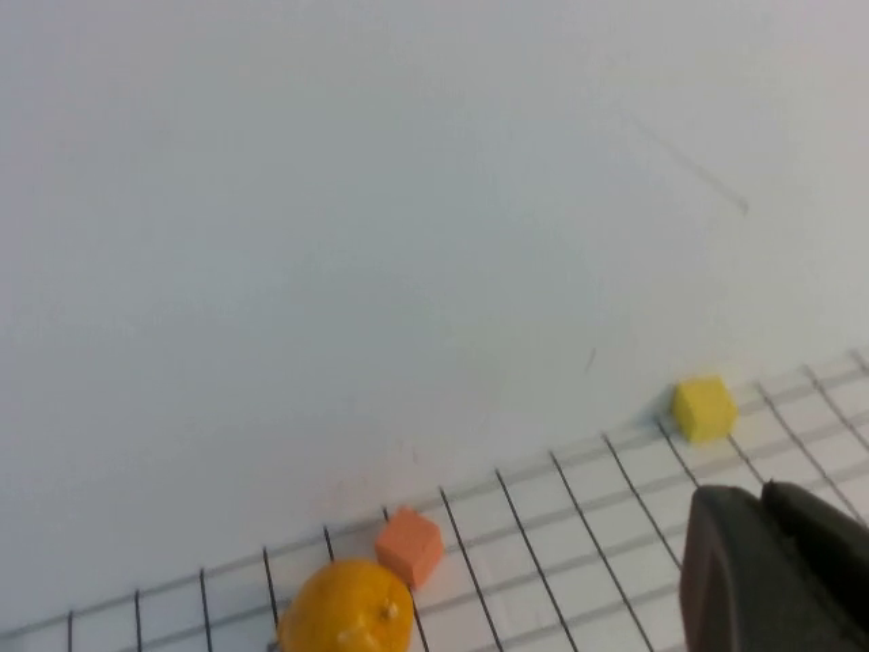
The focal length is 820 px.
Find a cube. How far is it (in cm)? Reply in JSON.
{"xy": [408, 539], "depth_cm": 62.1}
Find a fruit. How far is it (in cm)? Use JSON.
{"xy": [346, 613], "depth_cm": 53.5}
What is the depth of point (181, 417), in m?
0.529
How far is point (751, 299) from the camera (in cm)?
65.7
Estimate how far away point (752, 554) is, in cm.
9.1
